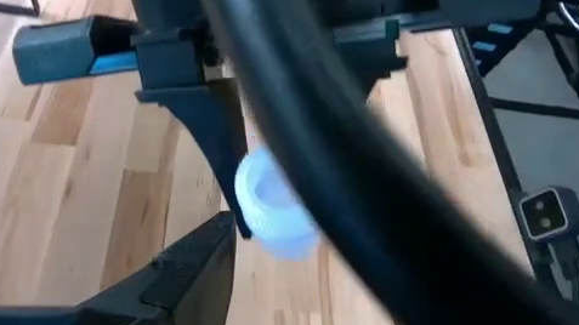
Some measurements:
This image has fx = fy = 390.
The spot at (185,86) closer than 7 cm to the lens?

No

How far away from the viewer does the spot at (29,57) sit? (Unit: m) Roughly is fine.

0.16 m

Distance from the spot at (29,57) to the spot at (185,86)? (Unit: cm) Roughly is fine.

7 cm

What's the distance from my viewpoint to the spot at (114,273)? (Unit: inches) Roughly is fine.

12 in

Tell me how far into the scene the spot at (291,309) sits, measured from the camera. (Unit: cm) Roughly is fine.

32 cm

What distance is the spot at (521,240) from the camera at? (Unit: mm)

414 mm

